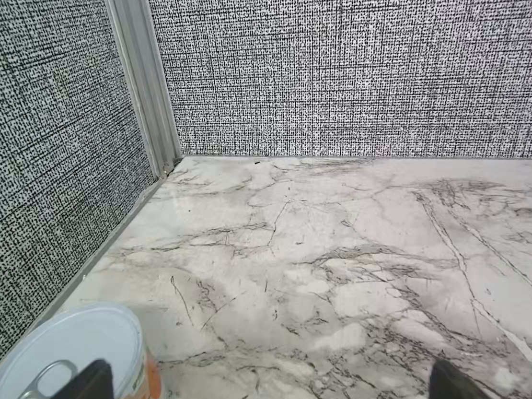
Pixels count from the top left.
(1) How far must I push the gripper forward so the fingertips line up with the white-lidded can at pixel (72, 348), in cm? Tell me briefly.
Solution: Around 5.9 centimeters forward.
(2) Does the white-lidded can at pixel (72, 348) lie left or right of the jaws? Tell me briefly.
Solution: Going by the photo, left.
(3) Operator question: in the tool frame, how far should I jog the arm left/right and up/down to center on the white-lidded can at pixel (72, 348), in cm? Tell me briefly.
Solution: You'd move 10.5 centimeters left and 6.4 centimeters down.
